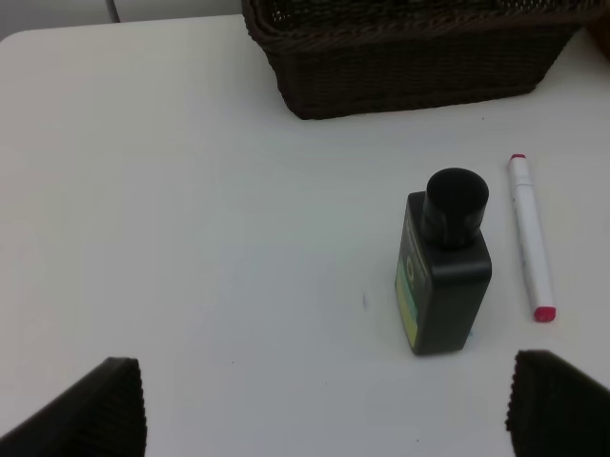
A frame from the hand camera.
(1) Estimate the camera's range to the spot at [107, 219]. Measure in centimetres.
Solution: I'd say 49.6 cm.
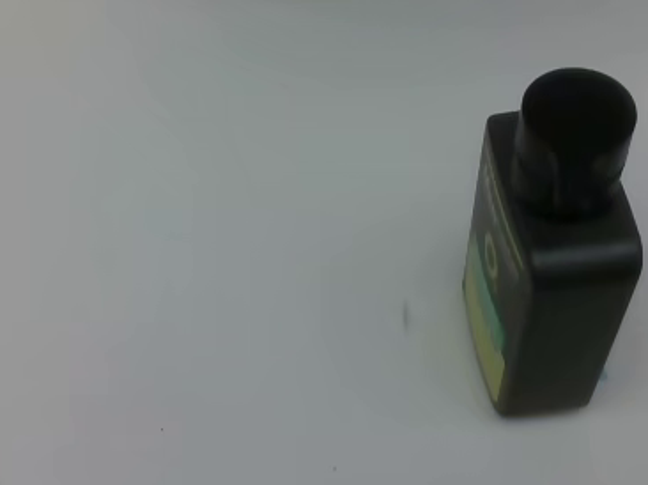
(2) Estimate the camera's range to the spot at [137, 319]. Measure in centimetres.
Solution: I'd say 44.3 cm.
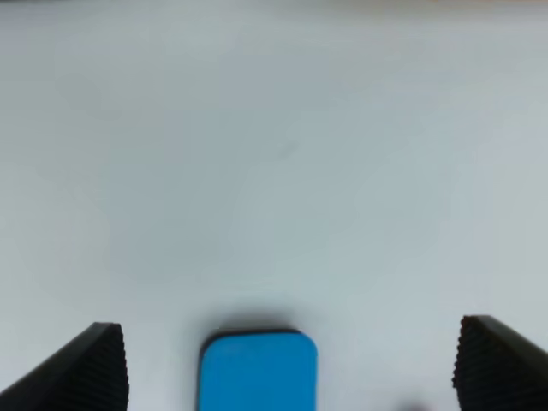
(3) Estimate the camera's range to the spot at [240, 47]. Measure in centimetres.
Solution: I'd say 24.6 cm.
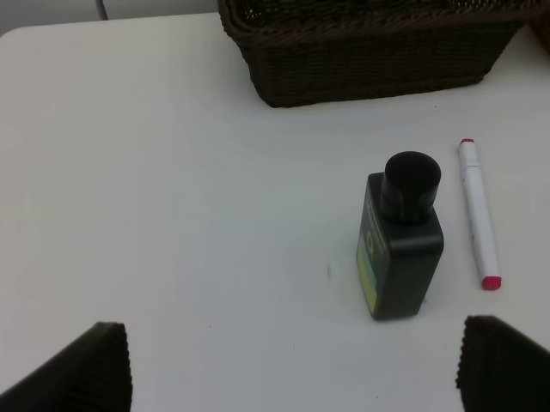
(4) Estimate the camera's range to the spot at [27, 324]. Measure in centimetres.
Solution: I'd say 42.3 cm.
